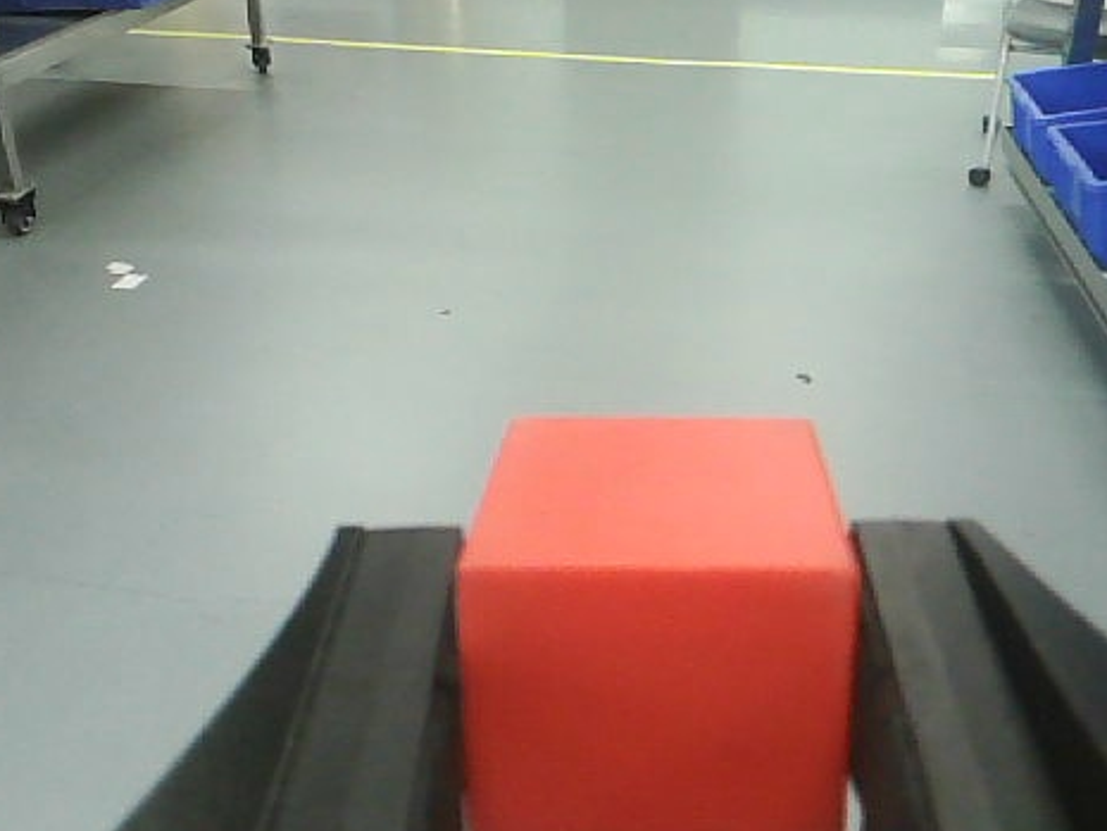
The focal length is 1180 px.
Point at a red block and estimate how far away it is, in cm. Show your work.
Position in the image: (663, 584)
Edge pixels: (463, 655), (853, 655)
Size in pixels = 853 - 463 = 390 px
Actual size ~ 3.2 cm
Distance = focal length * actual size / size in pixels = 1180 * 3.2 / 390 = 9.7 cm
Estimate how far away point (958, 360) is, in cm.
220.3
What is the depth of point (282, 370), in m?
2.14
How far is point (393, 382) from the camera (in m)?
2.10
